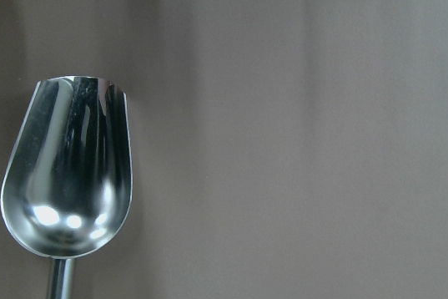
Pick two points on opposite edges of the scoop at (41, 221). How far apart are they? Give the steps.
True span: about 8.3 cm
Endpoints: (1, 209), (109, 241)
Apparent span = sqrt((109 - 1)^2 + (241 - 209)^2) = 113 px
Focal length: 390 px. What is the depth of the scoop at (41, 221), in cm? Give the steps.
Distance from the camera = focal length * true span / apparent span = 390 * 8.3 / 113 = 28.6 cm
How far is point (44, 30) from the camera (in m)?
0.316
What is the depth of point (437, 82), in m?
0.342
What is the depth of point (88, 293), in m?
0.340
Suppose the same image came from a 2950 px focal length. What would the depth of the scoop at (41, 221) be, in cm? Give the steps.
Distance from the camera = focal length * true span / apparent span = 2950 * 8.3 / 113 = 216.7 cm
